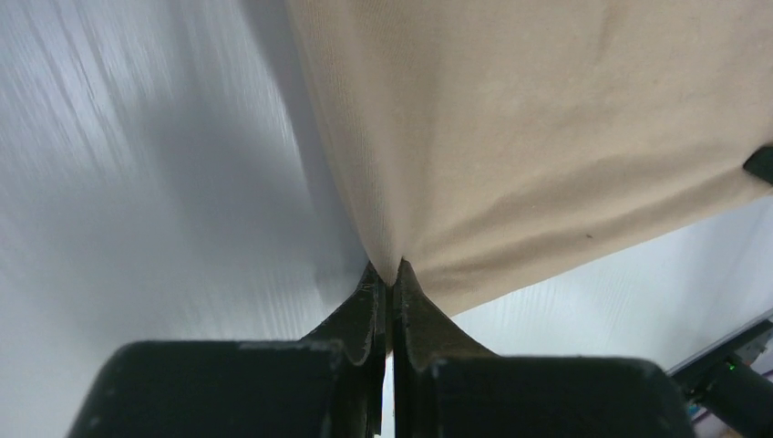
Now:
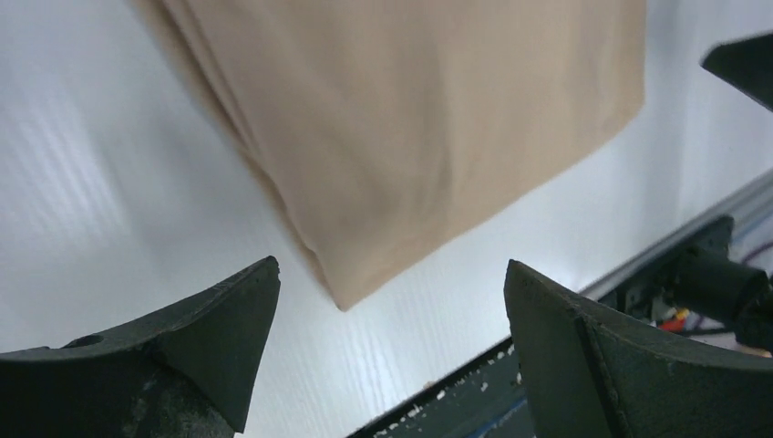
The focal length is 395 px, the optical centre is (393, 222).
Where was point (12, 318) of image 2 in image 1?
out of view
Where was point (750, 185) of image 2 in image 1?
out of view
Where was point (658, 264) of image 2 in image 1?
[694, 370]
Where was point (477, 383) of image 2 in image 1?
out of view
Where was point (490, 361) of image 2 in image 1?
out of view
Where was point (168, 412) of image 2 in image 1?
on the gripper
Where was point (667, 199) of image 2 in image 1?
[722, 316]
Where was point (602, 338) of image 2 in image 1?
on the gripper
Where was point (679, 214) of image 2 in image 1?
[727, 326]
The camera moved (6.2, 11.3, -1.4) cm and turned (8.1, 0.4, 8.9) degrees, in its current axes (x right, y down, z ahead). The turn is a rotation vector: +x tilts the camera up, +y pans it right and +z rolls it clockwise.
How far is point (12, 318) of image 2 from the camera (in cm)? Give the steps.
In image 1: out of view, so can't triangulate
Estimated depth ≈ 15.0 cm
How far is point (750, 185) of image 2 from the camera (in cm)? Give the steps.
In image 1: out of view, so can't triangulate
Estimated depth ≈ 46.2 cm
